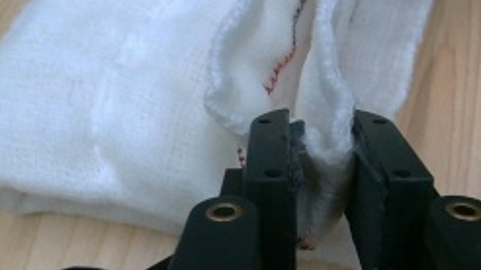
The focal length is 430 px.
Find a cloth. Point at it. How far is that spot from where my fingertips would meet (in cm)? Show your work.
Where the fingertips would meet: pixel (308, 140), depth ~ 10.8 cm
Cloth: pixel (192, 26), depth ~ 13.1 cm
Forward = object depth - fingertip depth = 13.1 - 10.8 = 2.3 cm
Right of the fingertips ~ -3.5 cm
Down from the fingertips ~ -3.6 cm
Straight-line distance = sqrt(forward**2 + right**2 + down**2) = sqrt(2.3**2 + (-3.5)**2 + (-3.6)**2) = 5.5 cm
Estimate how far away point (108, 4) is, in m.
0.13
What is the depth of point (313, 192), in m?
0.10
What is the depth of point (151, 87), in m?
0.12
